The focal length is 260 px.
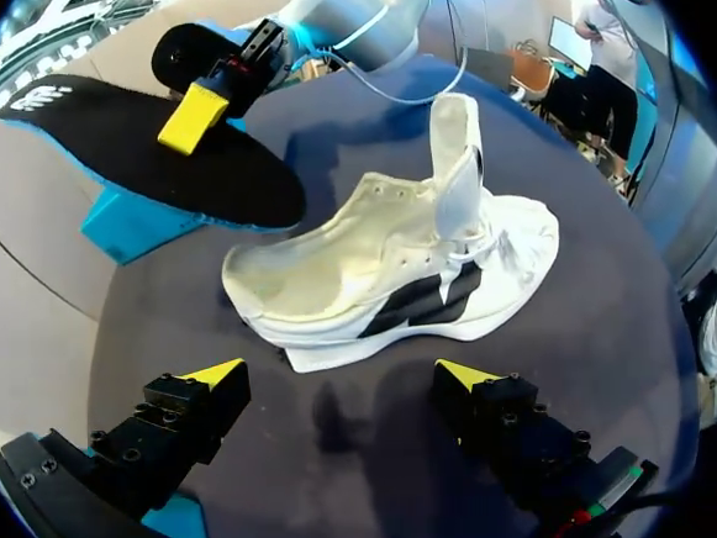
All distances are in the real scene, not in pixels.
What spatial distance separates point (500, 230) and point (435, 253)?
66mm

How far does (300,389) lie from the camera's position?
8.40 inches

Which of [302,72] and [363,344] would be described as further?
[302,72]

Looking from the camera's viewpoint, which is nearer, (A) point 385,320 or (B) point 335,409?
(A) point 385,320

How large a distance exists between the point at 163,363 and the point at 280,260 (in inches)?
9.70

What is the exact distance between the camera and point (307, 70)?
140.9 centimetres

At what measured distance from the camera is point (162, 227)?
354 mm

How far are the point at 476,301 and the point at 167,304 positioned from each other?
38.8cm

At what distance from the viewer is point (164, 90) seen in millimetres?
1371

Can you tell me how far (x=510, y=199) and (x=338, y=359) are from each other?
20.5 centimetres

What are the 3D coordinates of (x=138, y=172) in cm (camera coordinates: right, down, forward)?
(-9.3, -4.2, 7.6)

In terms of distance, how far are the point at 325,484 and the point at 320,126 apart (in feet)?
1.856

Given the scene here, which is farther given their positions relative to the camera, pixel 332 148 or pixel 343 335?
pixel 332 148

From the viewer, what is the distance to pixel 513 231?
0.563 ft

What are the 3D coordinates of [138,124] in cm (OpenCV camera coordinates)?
(-11.0, -7.4, 8.1)

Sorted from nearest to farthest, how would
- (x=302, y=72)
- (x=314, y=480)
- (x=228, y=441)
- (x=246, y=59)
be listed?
(x=246, y=59) < (x=314, y=480) < (x=228, y=441) < (x=302, y=72)

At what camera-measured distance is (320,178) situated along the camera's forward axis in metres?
0.370

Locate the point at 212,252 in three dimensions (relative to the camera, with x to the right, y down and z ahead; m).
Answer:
(-0.211, -0.024, 0.337)

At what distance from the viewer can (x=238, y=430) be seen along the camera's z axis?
19.8 centimetres

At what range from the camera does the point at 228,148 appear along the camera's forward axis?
0.122 metres

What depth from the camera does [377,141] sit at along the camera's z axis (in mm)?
396

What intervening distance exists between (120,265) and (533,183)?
786mm

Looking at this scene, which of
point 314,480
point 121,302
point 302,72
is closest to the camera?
point 314,480
